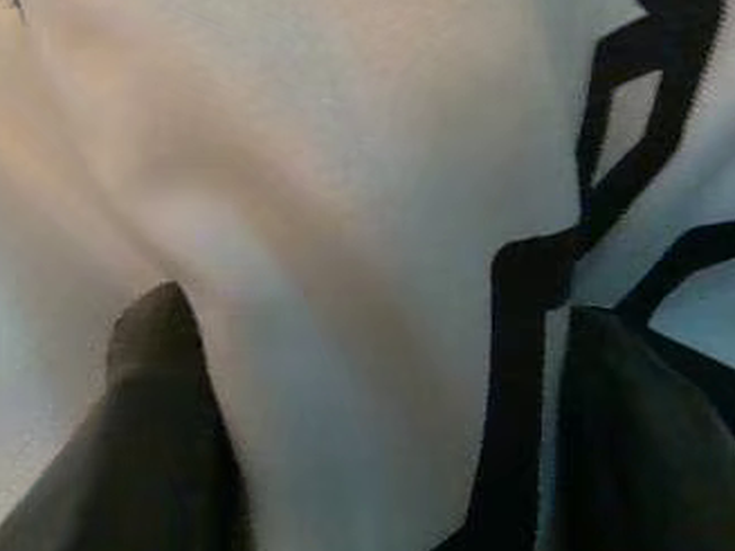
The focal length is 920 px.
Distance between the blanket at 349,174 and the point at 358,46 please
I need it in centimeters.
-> 0.9 centimeters
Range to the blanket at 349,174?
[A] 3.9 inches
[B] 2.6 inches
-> [B]
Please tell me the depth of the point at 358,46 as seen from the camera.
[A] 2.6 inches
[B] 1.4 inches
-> [A]
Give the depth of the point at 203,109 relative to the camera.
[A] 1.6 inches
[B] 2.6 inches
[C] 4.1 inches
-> [B]
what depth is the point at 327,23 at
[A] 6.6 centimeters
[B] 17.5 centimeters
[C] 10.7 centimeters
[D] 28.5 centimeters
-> [A]
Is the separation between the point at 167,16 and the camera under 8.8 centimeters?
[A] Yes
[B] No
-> [A]
